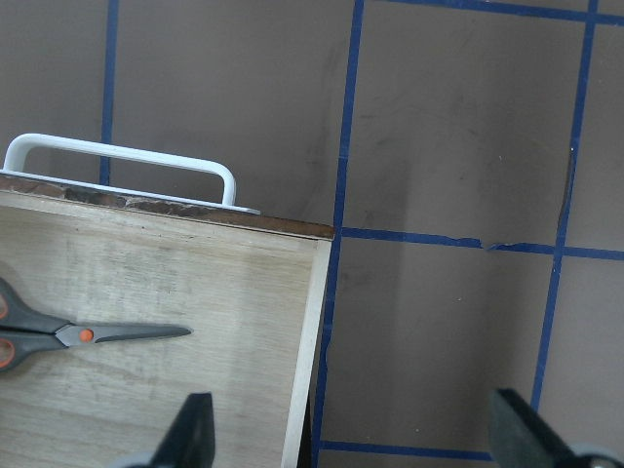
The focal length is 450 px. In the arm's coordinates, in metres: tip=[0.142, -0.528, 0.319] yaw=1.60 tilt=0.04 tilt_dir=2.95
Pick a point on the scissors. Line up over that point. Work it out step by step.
Scissors: pixel (29, 331)
Spot straight below the gripper: (323, 271)
Offset right in the image ≈ -0.226 m
Offset up in the image ≈ -0.021 m
Image right, in the arm's axes = (cos(yaw), sin(yaw)) = (cos(1.60), sin(1.60)) = (-0.029, 1.000)
Image up, in the arm's axes = (-sin(yaw), cos(yaw)) = (-1.000, -0.029)
Move = offset right × image right + offset up × image up = -0.226 × (-0.029, 1.000) + (-0.021) × (-1.000, -0.029) = (0.028, -0.225) m
Target = tip + move = (0.142, -0.528) + (0.028, -0.225) = (0.170, -0.753) m
Distance to move = √(0.028² + (-0.225)²) = 0.227 m
Lined up before moving (within 0.02 m)? 0.227 ≥ 0.02, so no
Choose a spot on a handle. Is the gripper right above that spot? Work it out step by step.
Handle: pixel (18, 150)
Spot straight below the gripper: (323, 271)
Offset right in the image ≈ -0.227 m
Offset up in the image ≈ 0.113 m
Image right, in the arm's axes = (cos(yaw), sin(yaw)) = (cos(1.60), sin(1.60)) = (-0.029, 1.000)
Image up, in the arm's axes = (-sin(yaw), cos(yaw)) = (-1.000, -0.029)
Move = offset right × image right + offset up × image up = -0.227 × (-0.029, 1.000) + 0.113 × (-1.000, -0.029) = (-0.106, -0.230) m
Target = tip + move = (0.142, -0.528) + (-0.106, -0.230) = (0.036, -0.758) m
Distance to move = √((-0.106)² + (-0.230)²) = 0.253 m
Lined up (within 0.02 m)? 0.253 ≥ 0.02, so no
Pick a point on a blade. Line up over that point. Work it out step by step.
Blade: pixel (72, 335)
Spot straight below the gripper: (323, 271)
Offset right in the image ≈ -0.194 m
Offset up in the image ≈ -0.025 m
Image right, in the arm's axes = (cos(yaw), sin(yaw)) = (cos(1.60), sin(1.60)) = (-0.029, 1.000)
Image up, in the arm's axes = (-sin(yaw), cos(yaw)) = (-1.000, -0.029)
Move = offset right × image right + offset up × image up = -0.194 × (-0.029, 1.000) + (-0.025) × (-1.000, -0.029) = (0.031, -0.193) m
Target = tip + move = (0.142, -0.528) + (0.031, -0.193) = (0.173, -0.721) m
Distance to move = √(0.031² + (-0.193)²) = 0.195 m
Lined up before moving (within 0.02 m)? 0.195 ≥ 0.02, so no
